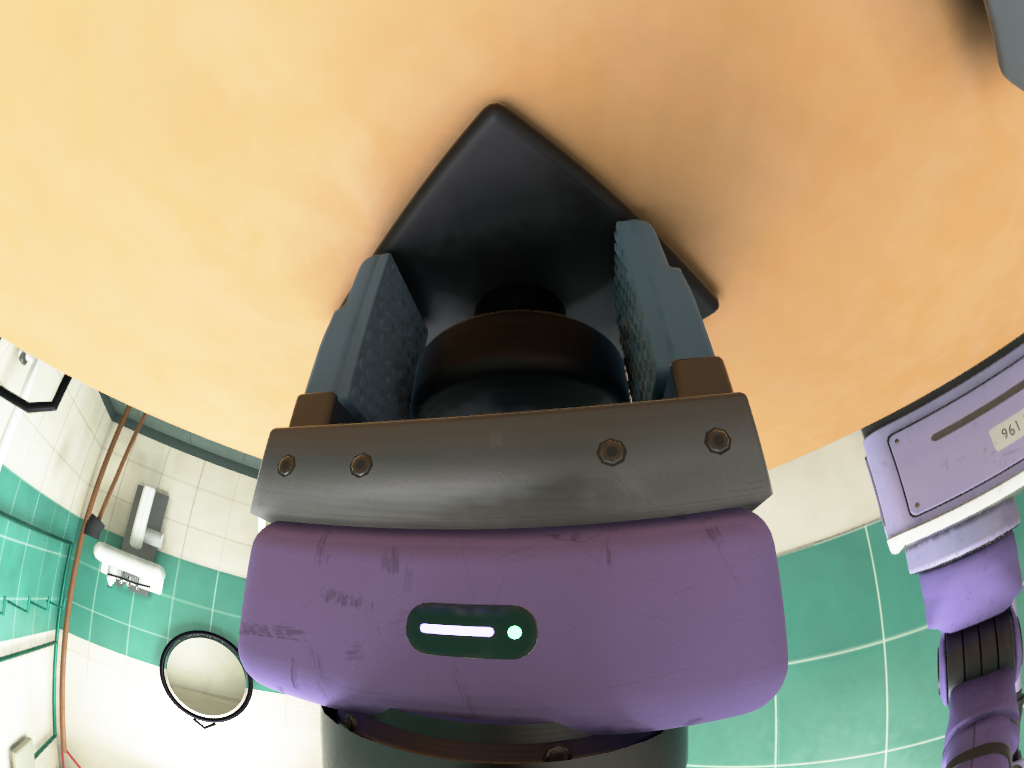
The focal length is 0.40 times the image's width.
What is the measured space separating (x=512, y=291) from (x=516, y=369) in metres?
0.044

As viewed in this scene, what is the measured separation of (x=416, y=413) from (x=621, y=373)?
0.190 ft

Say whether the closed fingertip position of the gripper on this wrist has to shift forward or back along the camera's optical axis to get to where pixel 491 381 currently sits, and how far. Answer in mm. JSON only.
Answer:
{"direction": "back", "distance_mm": 28}

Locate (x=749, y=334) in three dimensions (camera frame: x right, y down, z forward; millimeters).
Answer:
(106, -22, 162)

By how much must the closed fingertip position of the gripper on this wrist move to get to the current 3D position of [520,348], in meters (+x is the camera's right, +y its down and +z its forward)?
(0.003, 0.024, -0.031)

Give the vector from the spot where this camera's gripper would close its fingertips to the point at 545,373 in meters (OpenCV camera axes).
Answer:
(0.008, 0.030, -0.031)

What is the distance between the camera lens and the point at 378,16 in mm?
66

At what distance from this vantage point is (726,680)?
0.040 metres

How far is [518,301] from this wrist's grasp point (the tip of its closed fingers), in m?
0.007

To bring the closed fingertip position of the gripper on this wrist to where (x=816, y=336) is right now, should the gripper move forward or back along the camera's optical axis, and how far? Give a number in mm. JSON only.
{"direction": "forward", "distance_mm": 33}

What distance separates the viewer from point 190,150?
8.7 centimetres

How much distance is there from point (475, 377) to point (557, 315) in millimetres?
26

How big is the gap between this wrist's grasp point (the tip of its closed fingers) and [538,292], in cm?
1.1

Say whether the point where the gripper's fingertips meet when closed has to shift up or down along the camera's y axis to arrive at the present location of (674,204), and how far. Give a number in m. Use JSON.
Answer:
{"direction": "up", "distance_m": 0.023}

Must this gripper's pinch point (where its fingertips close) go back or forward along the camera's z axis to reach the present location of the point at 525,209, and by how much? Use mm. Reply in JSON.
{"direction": "back", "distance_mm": 19}

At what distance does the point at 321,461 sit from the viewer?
2.80 inches

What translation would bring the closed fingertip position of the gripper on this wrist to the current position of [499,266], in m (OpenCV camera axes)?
(-0.003, -0.004, -0.001)

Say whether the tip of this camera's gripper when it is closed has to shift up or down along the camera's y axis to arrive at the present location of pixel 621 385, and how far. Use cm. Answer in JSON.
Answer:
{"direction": "down", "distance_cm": 3.3}

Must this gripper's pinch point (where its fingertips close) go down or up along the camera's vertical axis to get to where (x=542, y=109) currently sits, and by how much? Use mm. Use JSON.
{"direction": "up", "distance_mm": 38}

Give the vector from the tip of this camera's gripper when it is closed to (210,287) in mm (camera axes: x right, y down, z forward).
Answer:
(-125, -8, 10)
